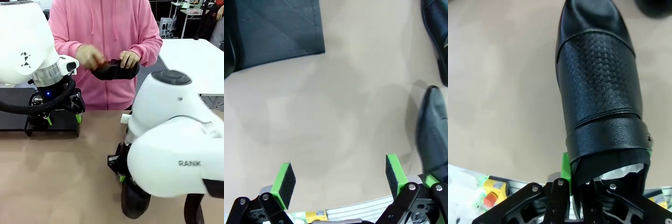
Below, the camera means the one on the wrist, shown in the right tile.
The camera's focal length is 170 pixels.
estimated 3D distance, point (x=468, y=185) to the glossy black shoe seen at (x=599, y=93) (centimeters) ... 59
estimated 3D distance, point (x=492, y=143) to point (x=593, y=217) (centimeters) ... 27
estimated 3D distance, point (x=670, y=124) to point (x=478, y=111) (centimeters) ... 33
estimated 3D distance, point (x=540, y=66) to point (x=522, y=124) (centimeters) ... 10
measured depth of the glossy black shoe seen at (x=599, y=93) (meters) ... 0.12
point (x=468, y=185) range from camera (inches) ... 20
